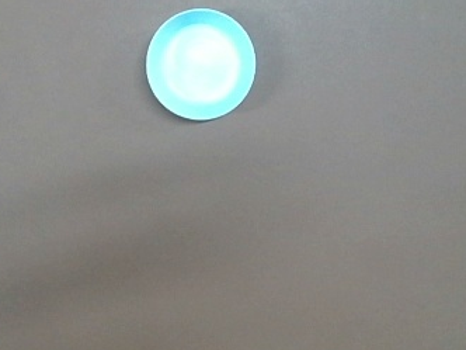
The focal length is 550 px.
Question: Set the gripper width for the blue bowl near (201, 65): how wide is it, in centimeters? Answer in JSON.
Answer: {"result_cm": 12.3}

